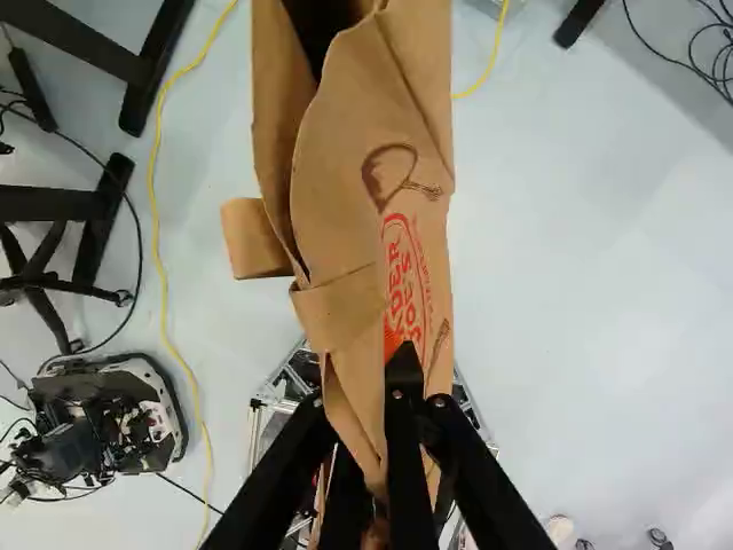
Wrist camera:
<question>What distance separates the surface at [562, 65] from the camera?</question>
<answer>Depth: 0.884 meters.</answer>
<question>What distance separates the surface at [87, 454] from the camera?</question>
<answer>Depth: 1.027 meters.</answer>
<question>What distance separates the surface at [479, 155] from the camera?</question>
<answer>Depth: 0.964 meters.</answer>
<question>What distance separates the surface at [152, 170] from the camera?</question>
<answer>Depth: 1.028 meters.</answer>
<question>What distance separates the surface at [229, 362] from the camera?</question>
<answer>Depth: 1.187 meters.</answer>
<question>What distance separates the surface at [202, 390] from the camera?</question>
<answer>Depth: 1.222 meters.</answer>
